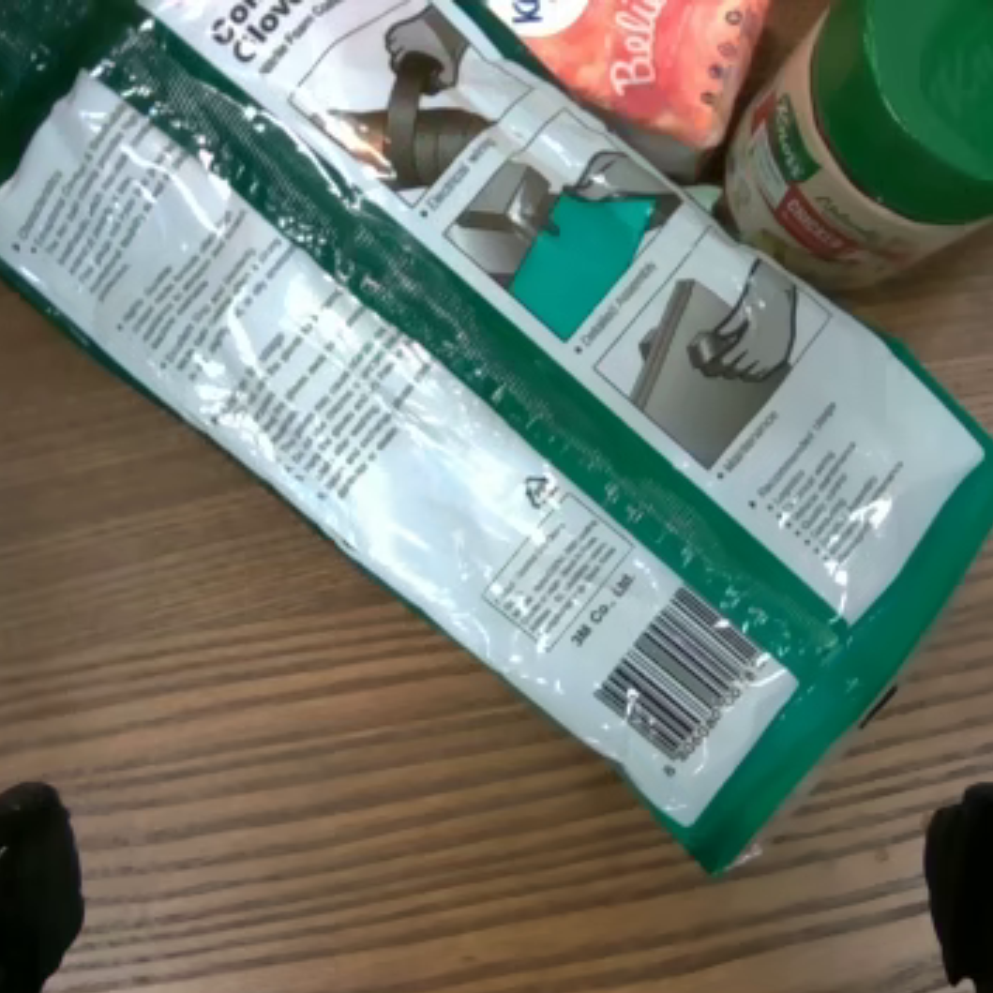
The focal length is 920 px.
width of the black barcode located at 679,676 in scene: 3.6 centimeters
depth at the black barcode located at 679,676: 23.1 centimeters
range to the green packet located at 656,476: 22.4 centimeters
